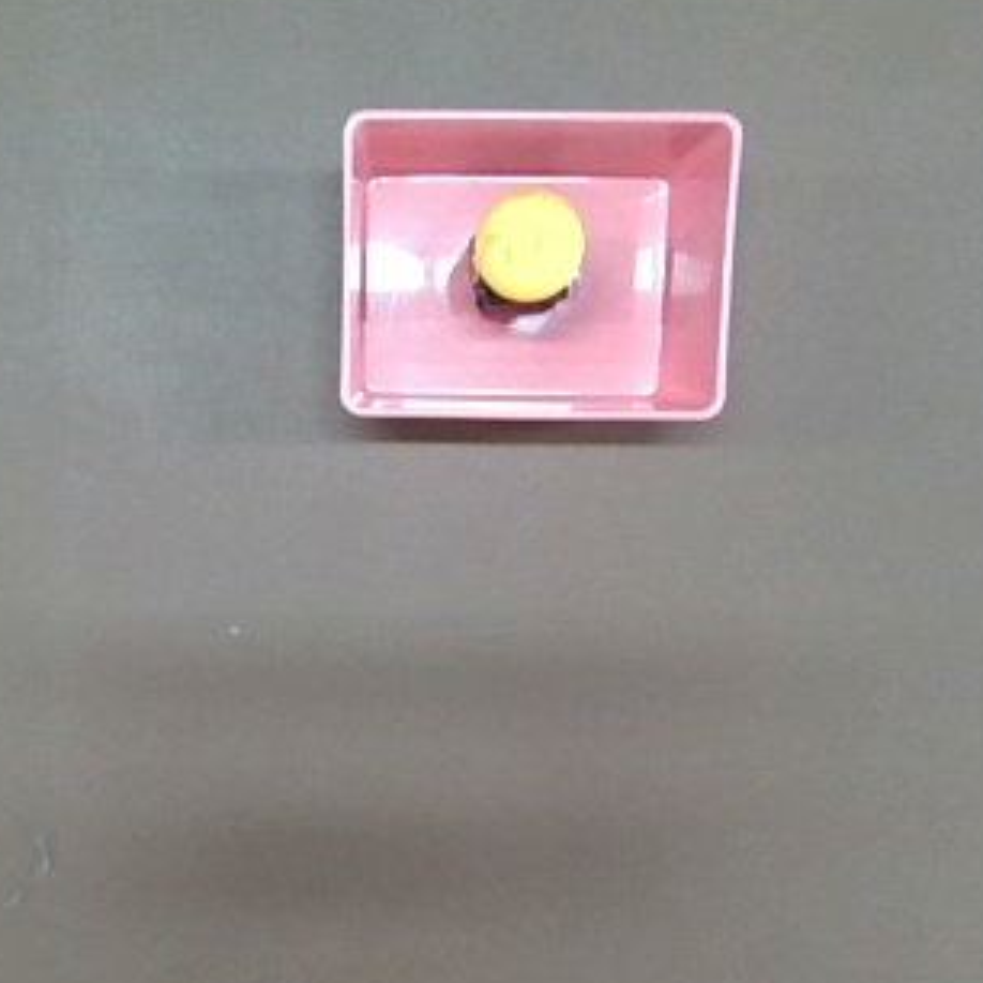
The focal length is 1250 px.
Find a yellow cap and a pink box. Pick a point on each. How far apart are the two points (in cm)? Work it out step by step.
Yellow cap: at (528, 239), depth ~ 44.1 cm
Pink box: at (637, 342), depth ~ 53.0 cm
Offset across the image ~ 6.3 cm
Depth offset = 53.0 - 44.1 = 8.9 cm
Straight-line distance = sqrt(offset across the image**2 + depth offset**2) = sqrt(6.3**2 + 8.9**2) = 10.9 cm
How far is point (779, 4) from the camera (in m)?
0.504
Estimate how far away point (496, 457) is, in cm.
54.1
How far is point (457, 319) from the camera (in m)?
0.530
